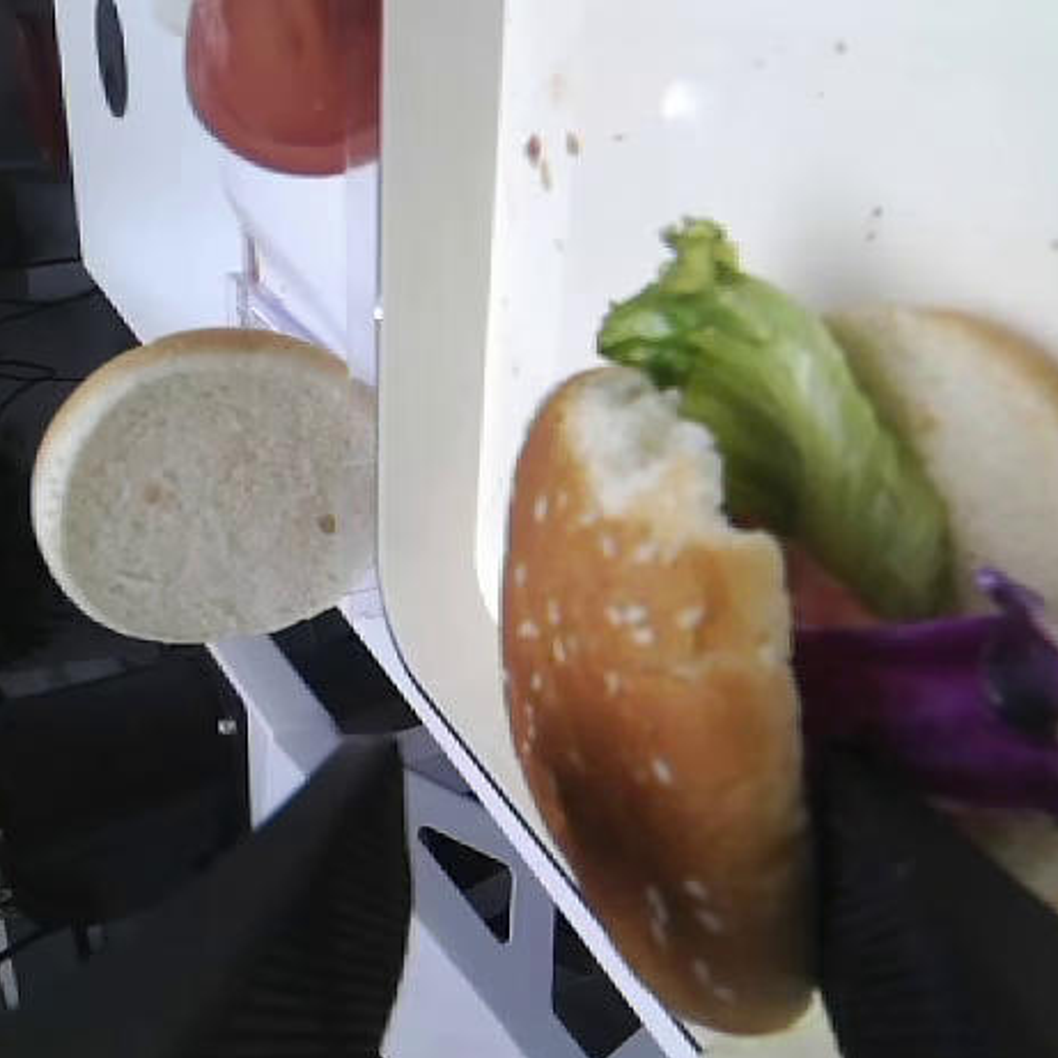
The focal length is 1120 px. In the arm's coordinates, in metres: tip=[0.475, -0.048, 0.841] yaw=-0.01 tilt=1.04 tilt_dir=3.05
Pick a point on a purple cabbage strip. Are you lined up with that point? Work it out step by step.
Purple cabbage strip: pixel (967, 701)
Going straight down, the gripper lands at: (608, 826)
Offset right in the picture ≈ 0.022 m
Offset up in the picture ≈ 0.017 m
Picture right, in the arm's axes = (cos(yaw), sin(yaw)) = (cos(-0.01), sin(-0.01)) = (1.000, -0.010)
Picture up, in the arm's axes = (-sin(yaw), cos(yaw)) = (0.010, 1.000)
Move = offset right × picture right + offset up × picture up = 0.022 × (1.000, -0.010) + 0.017 × (0.010, 1.000) = (0.022, 0.017) m
Target = tip + move = (0.475, -0.048) + (0.022, 0.017) = (0.497, -0.031) m
Distance to move = √(0.022² + 0.017²) = 0.028 m
Lined up (within 0.02 m)? 0.028 ≥ 0.02, so no
